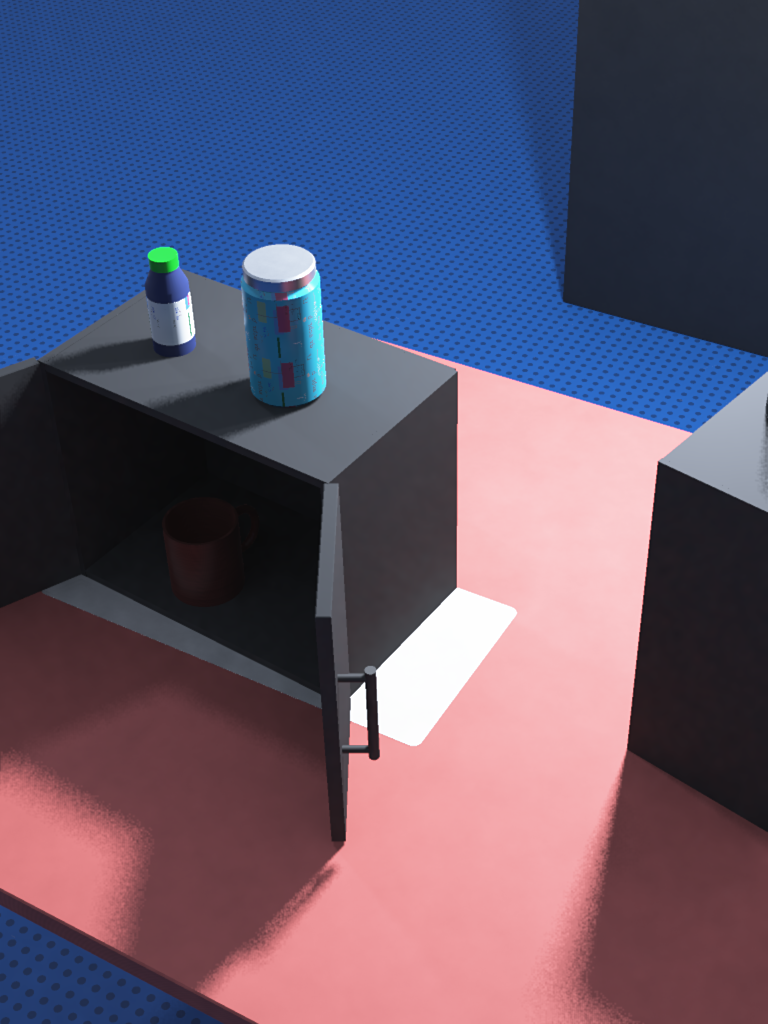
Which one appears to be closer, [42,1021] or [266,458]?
[266,458]

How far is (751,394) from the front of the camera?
4.711 ft

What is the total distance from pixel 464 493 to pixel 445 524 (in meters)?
0.228

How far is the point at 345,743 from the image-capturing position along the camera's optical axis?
152.8 cm

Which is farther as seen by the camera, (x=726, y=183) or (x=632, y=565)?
(x=726, y=183)

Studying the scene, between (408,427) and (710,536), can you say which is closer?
(710,536)

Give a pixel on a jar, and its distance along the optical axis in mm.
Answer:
(283,325), 1493 mm

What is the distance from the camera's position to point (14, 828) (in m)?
1.538

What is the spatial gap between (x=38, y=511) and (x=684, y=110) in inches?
72.68

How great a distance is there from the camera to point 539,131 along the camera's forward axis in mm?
4185

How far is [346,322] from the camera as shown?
346.4 centimetres

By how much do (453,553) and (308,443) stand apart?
306 mm

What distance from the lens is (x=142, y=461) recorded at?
183.9 cm

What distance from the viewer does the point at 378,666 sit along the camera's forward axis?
1.695m

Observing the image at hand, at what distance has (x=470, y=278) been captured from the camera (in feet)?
11.804

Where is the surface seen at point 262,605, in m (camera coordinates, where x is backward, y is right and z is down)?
(-1.766, -0.139, 0.107)

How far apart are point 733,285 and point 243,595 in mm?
1814

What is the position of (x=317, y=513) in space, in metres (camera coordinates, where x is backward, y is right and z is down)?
(-1.874, -0.081, 0.002)
